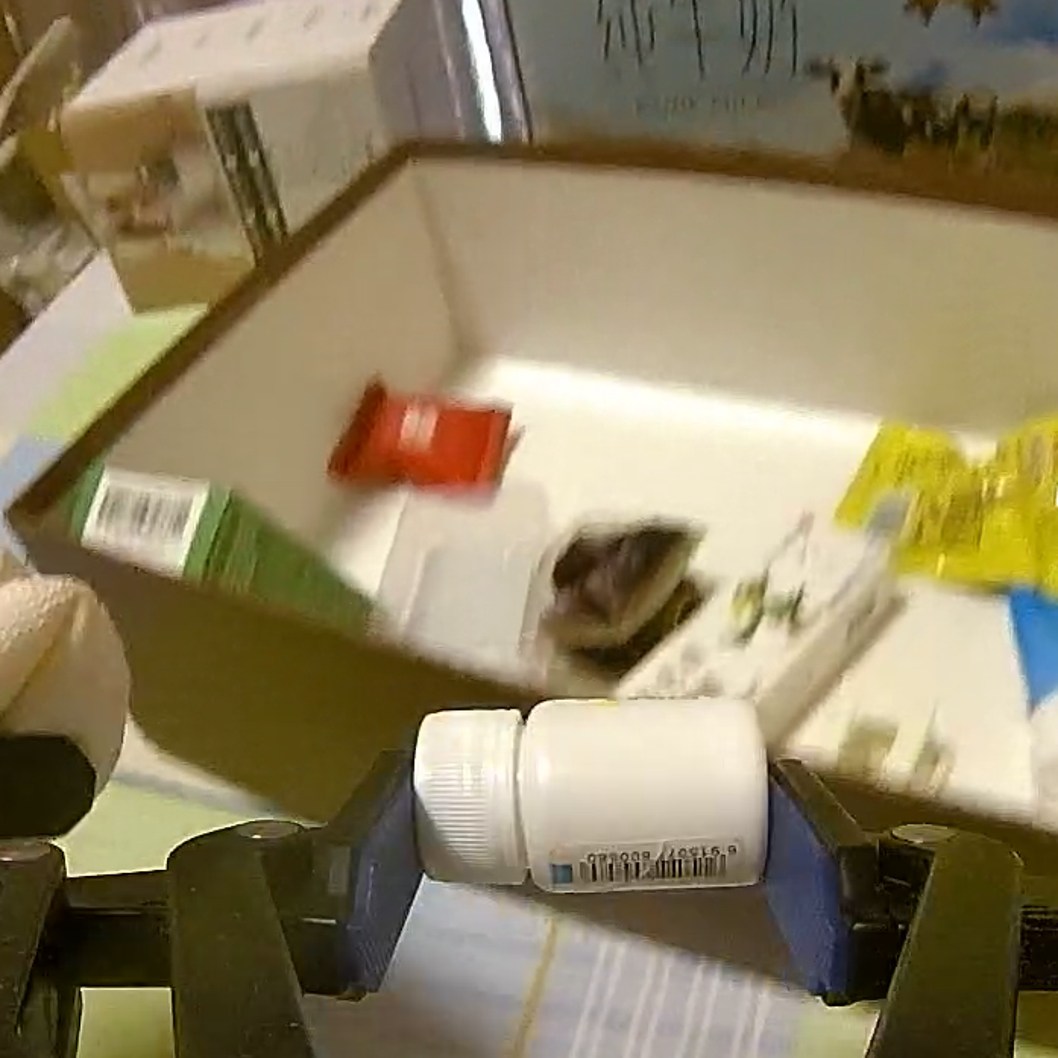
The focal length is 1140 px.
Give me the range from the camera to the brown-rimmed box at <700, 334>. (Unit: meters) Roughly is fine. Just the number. 0.46
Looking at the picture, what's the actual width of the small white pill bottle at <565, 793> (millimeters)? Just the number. 23
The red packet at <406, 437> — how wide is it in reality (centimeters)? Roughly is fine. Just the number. 4
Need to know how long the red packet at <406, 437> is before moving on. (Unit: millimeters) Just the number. 68
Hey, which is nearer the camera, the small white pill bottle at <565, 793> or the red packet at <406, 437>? small white pill bottle
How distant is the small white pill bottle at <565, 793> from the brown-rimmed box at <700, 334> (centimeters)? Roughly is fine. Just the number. 35
